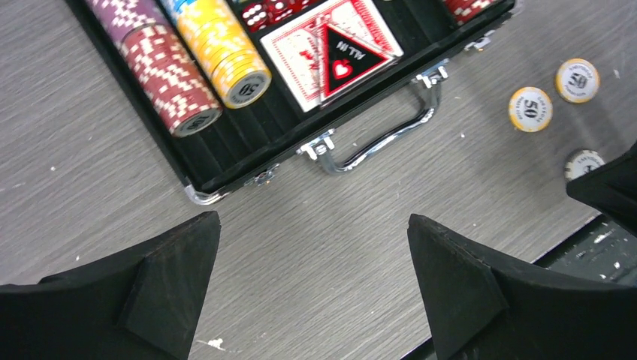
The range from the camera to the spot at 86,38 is 10.1 inches.
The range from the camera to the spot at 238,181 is 9.0 inches.
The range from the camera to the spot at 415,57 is 9.2 inches.
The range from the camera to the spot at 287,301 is 10.4 inches.
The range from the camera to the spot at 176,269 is 4.1 inches.
